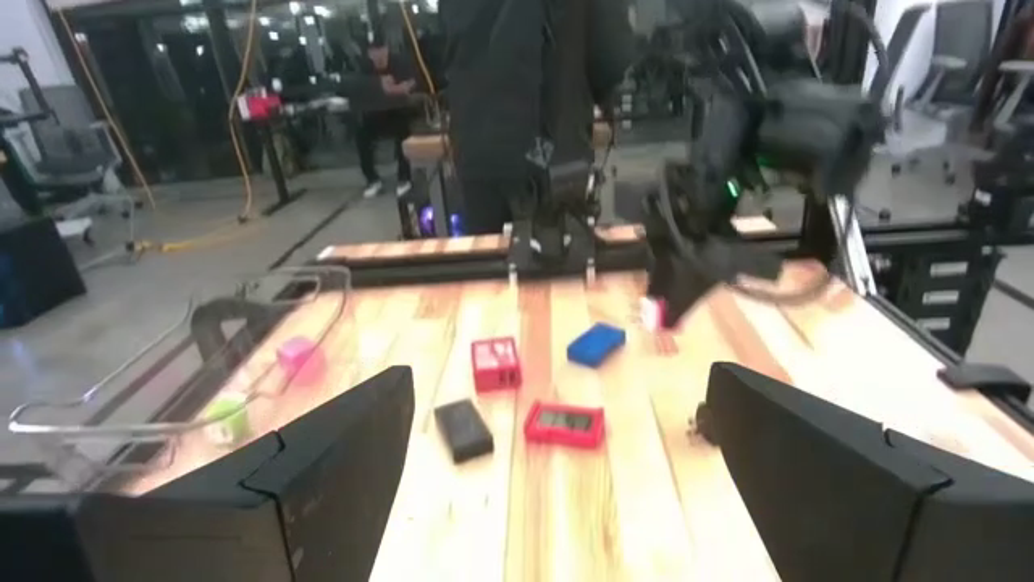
Prompt: Do you think the red block at pixel (493, 353) is too wide for the gripper fingers if they open to 80 millimeters? Write 1 for yes and 0 for no.
Response: 0

Prompt: With respect to the red block at pixel (493, 353), what is the relative position of the blue block at pixel (601, 340) along the camera's left/right, up/down and forward/back axes?
Response: Right: 113 millimeters, then up: 11 millimeters, then forward: 24 millimeters.

